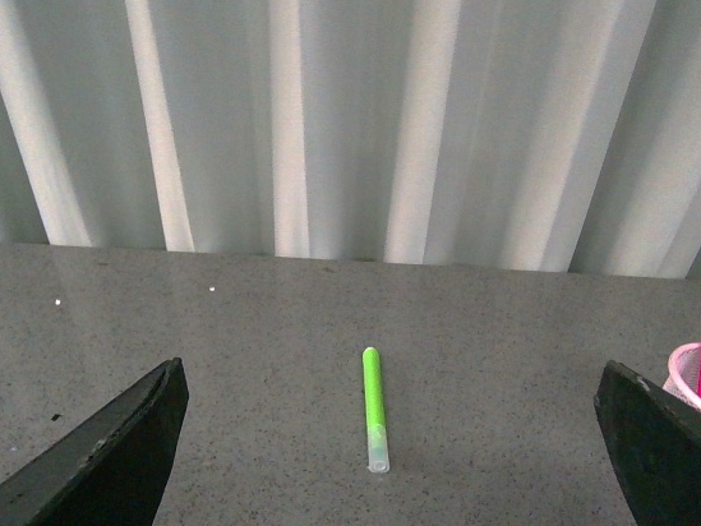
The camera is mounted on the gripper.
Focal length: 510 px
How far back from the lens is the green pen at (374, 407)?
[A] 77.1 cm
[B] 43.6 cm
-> B
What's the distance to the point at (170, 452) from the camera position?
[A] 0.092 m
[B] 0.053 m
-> A
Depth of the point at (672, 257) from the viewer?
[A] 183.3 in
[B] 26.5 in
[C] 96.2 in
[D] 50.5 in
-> B
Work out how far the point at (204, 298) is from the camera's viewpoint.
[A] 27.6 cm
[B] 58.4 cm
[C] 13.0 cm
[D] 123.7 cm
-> B
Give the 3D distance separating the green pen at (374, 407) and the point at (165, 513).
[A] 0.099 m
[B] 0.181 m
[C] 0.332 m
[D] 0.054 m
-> B
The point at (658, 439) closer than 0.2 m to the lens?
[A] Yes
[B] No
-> A
